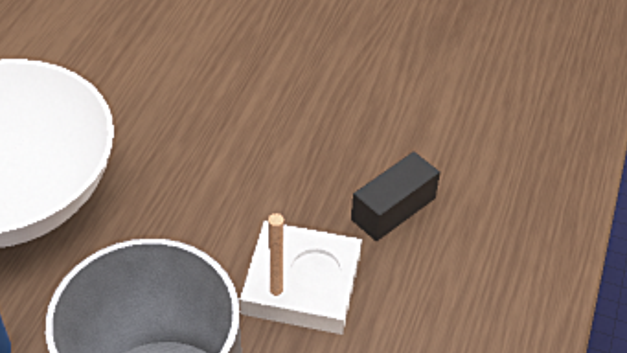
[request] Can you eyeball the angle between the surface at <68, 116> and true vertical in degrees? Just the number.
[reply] 34
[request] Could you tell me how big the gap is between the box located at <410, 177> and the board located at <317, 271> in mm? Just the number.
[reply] 14
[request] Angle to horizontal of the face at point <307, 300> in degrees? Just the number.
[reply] 1
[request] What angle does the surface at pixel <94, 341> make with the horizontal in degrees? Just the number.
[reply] 90
